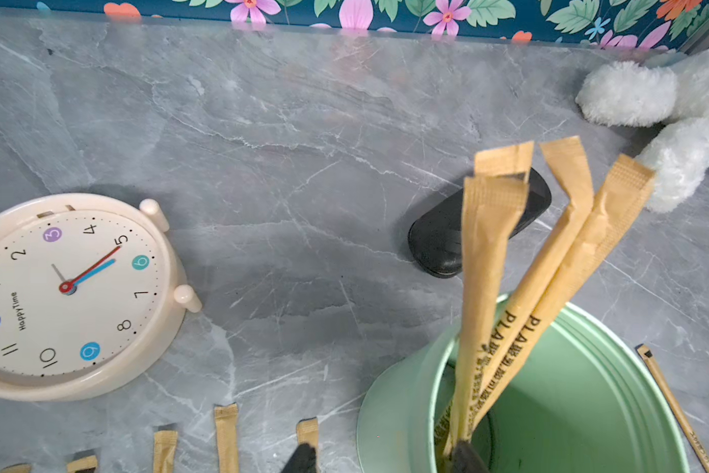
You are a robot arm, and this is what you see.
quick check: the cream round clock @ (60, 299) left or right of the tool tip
Left
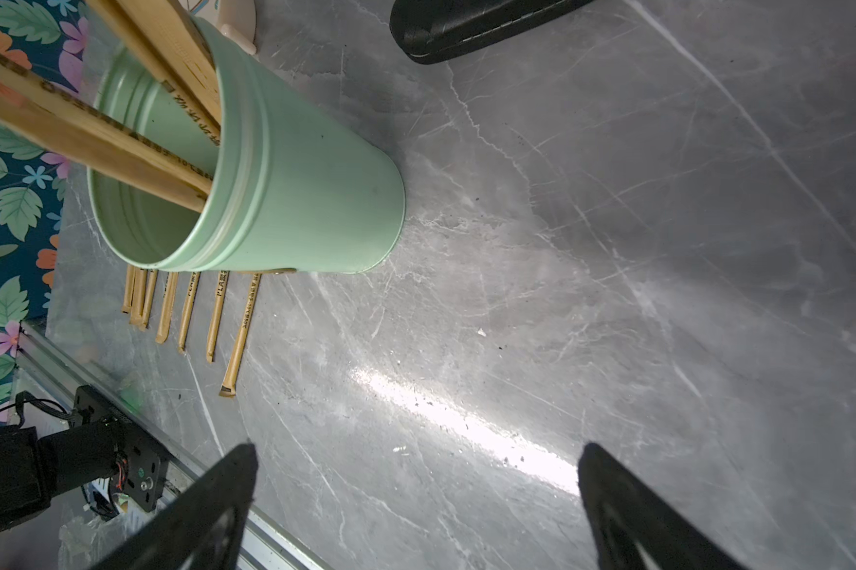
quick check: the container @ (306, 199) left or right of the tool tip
Left
